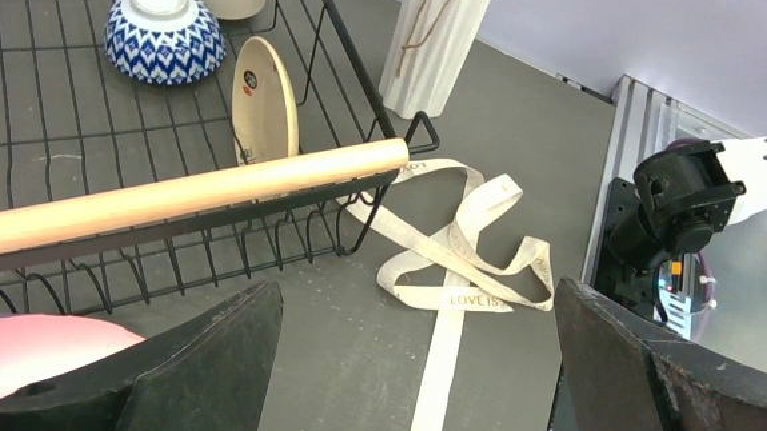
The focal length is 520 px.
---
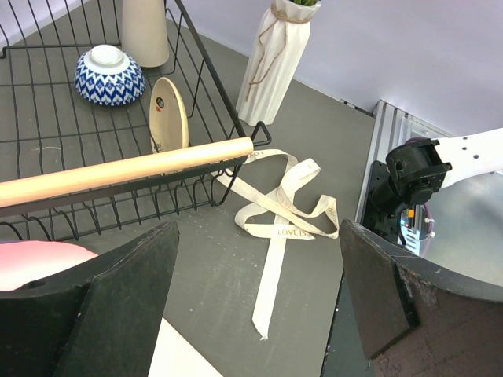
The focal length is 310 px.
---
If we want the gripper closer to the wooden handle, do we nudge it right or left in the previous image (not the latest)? Left
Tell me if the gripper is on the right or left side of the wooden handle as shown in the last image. Right
